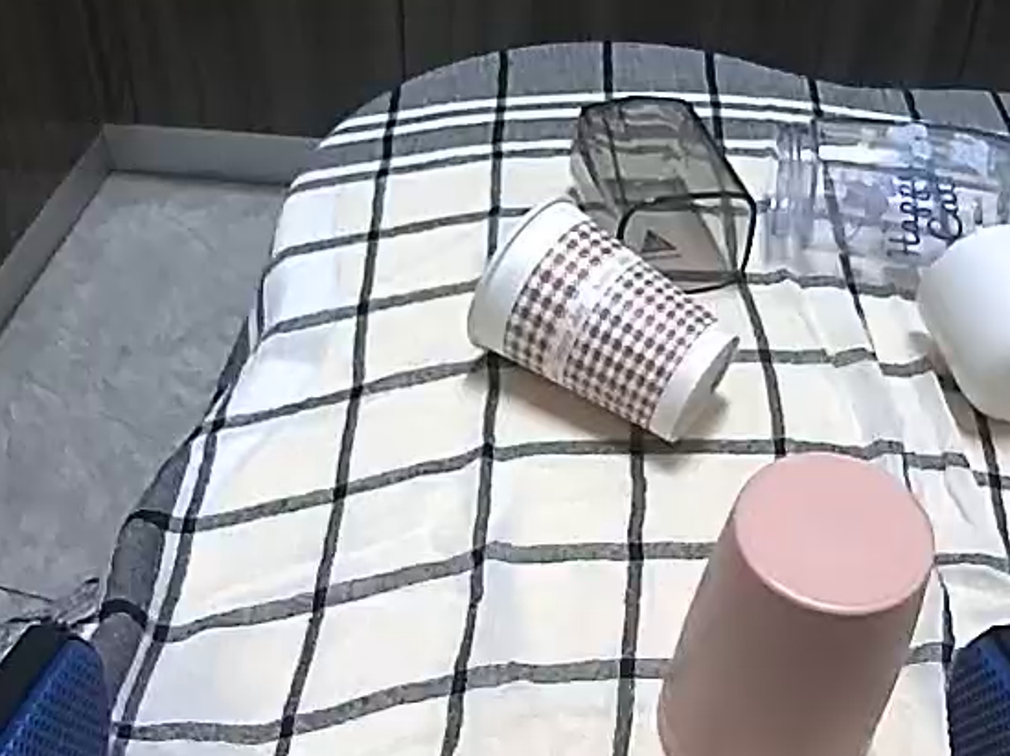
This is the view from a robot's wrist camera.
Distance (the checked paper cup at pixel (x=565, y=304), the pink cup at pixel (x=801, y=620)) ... 7 in.
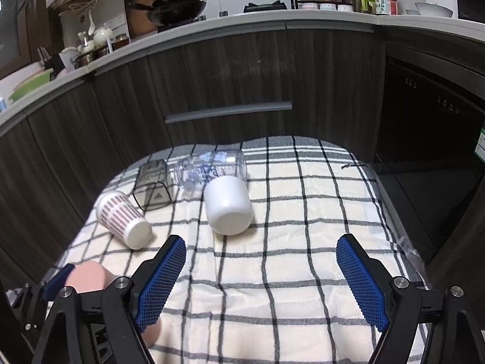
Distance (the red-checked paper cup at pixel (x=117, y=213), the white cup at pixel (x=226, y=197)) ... 7 in.
